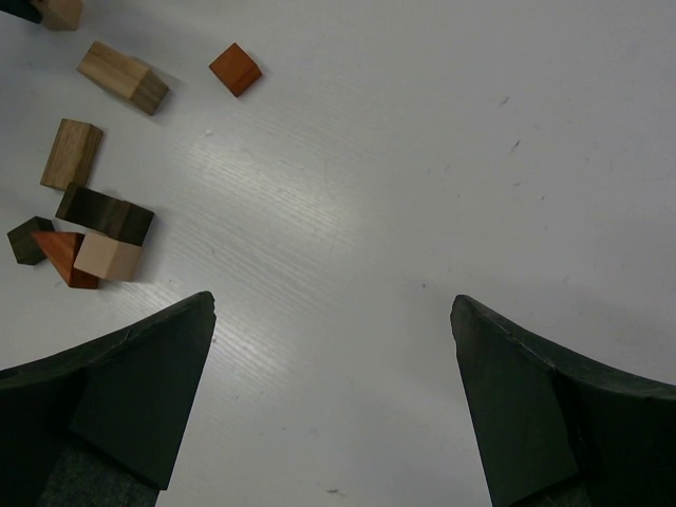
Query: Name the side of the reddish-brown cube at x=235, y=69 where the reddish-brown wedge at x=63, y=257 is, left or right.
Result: left
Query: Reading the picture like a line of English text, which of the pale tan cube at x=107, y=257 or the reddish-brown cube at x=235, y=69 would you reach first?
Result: the pale tan cube
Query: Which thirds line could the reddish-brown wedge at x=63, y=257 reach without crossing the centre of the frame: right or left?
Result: left
